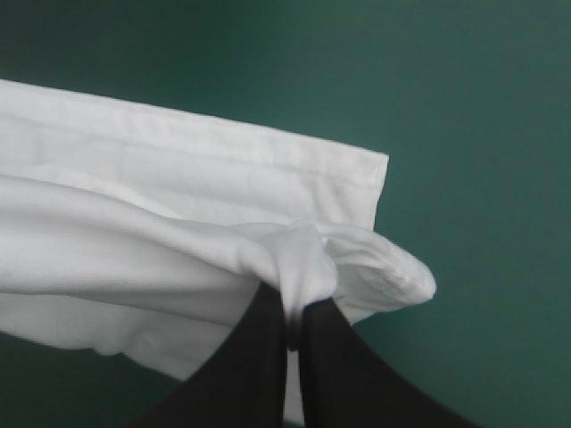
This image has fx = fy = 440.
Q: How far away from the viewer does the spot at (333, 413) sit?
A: Maybe 0.062 metres.
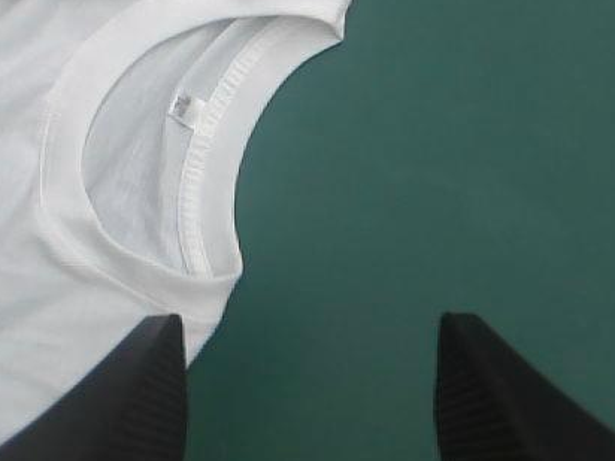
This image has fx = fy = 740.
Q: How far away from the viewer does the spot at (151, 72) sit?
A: Maybe 0.366 metres.
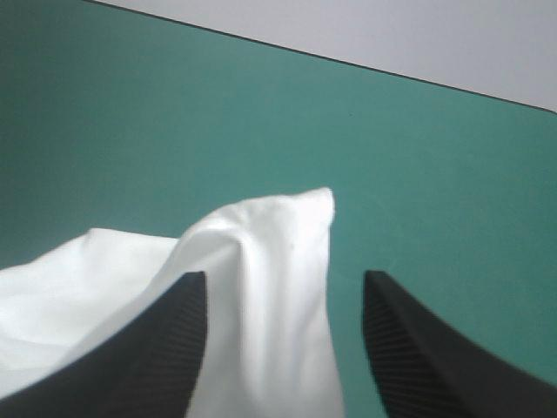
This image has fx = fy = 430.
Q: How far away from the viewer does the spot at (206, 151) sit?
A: Maybe 0.267 metres.
